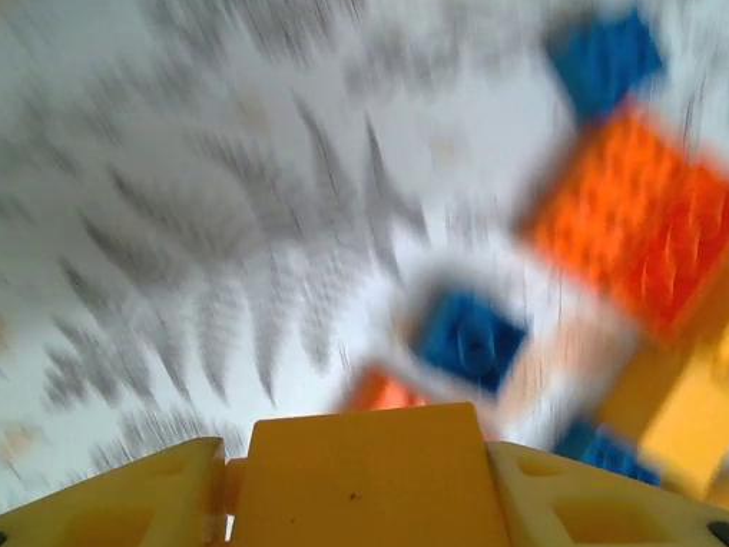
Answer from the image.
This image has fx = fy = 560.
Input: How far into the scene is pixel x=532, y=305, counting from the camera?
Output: 8.9 in
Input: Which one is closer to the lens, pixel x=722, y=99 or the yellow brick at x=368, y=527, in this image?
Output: the yellow brick at x=368, y=527
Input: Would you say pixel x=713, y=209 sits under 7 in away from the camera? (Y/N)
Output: N
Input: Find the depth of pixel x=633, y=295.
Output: 8.3 in
